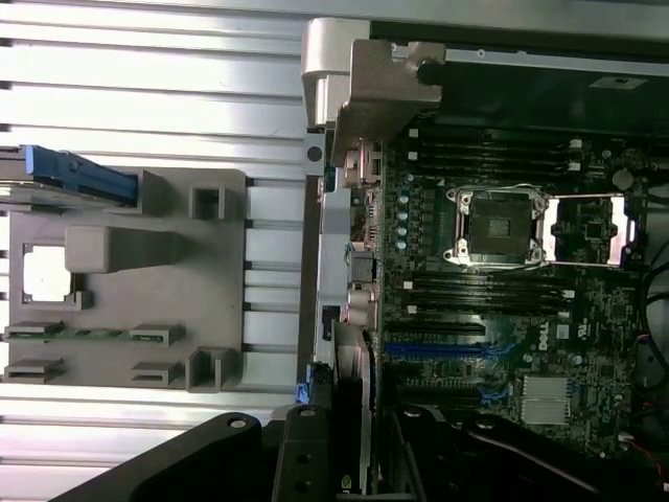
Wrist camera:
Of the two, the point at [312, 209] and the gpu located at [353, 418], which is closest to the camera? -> the gpu located at [353, 418]
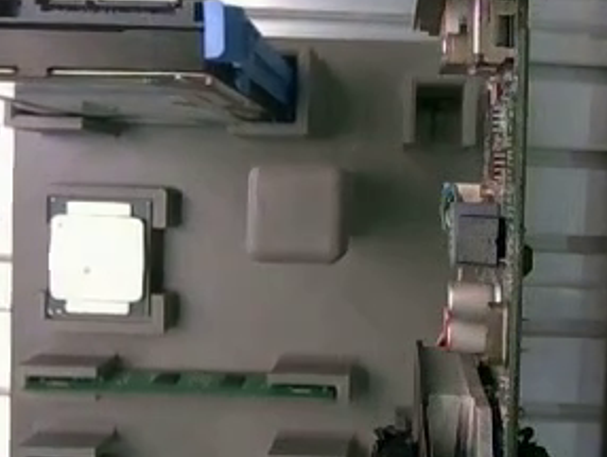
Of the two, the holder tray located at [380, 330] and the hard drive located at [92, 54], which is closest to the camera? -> the hard drive
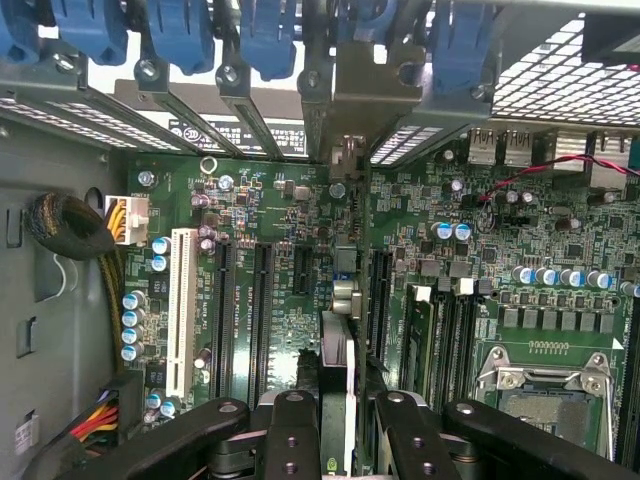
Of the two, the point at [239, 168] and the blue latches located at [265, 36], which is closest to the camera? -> the blue latches located at [265, 36]
